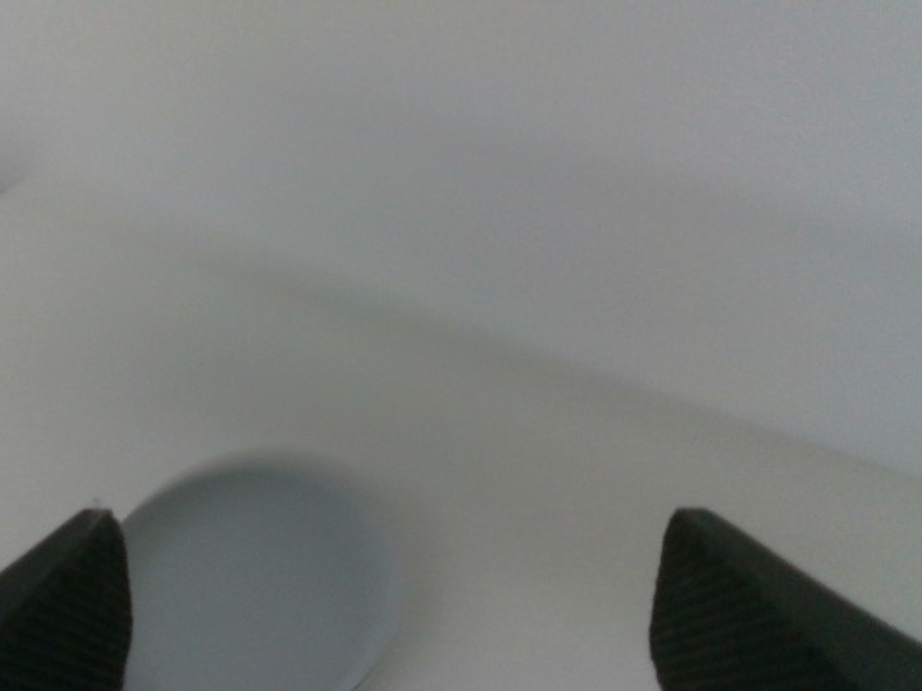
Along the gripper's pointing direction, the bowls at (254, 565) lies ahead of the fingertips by 0.36 m.
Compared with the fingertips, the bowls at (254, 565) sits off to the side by 0.07 m to the left.
